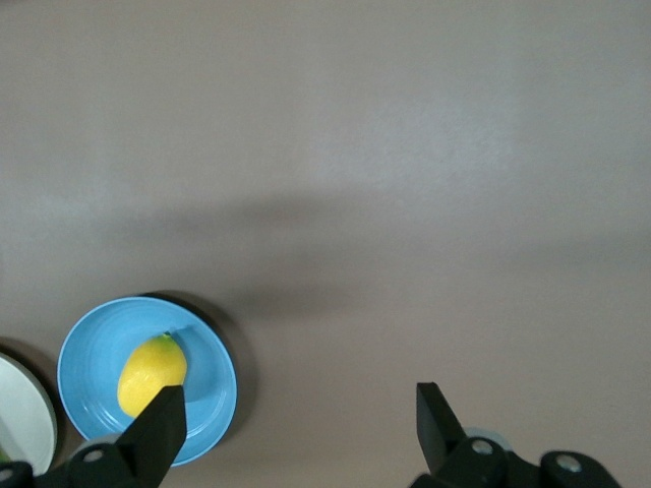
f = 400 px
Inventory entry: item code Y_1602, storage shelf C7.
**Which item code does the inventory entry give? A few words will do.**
Item code Y_1602

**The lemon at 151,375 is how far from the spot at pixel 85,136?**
Roughly 25.6 cm in a straight line.

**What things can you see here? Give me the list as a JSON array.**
["yellow fruit", "blue dish", "white round dish", "black gripper fingers", "plain grey-beige surface"]

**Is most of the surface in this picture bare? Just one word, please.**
Yes

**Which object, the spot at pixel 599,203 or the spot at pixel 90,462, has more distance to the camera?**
the spot at pixel 599,203

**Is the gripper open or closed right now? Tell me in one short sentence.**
The gripper is open.

